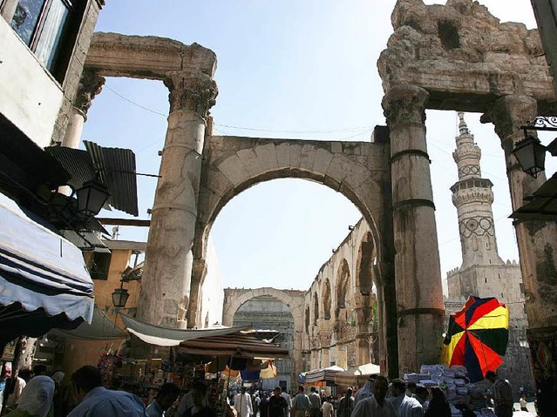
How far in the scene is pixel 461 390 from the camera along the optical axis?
6.84 m

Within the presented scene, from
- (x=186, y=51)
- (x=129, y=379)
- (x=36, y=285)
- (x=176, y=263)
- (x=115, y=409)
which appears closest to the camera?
(x=115, y=409)

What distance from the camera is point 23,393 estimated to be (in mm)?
4072

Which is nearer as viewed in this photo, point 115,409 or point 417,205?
point 115,409

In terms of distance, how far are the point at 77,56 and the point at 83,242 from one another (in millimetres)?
3380

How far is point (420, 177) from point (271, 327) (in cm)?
3848

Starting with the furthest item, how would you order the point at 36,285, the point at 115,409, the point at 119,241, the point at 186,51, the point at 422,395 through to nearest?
the point at 119,241
the point at 186,51
the point at 422,395
the point at 36,285
the point at 115,409

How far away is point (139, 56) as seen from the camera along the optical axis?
10411mm

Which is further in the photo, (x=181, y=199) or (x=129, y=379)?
(x=181, y=199)

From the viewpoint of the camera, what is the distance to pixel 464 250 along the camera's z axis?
154 ft

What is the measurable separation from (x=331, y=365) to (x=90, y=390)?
20.1m

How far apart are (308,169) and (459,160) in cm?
4190

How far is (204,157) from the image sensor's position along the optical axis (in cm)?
1053

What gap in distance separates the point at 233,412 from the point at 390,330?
411cm

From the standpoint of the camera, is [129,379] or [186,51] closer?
[129,379]

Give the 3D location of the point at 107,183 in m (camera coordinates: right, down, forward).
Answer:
(-2.50, -0.37, 6.44)

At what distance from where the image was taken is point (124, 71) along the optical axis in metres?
10.4

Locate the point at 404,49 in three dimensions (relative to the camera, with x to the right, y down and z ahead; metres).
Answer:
(3.04, -3.86, 10.67)

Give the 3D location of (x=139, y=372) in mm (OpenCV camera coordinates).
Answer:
(-2507, 2965, 7966)

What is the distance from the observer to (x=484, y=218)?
44.9 meters

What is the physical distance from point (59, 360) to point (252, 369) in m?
7.35

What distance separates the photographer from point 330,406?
12.0 m

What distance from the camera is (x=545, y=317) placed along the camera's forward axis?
8.38 meters
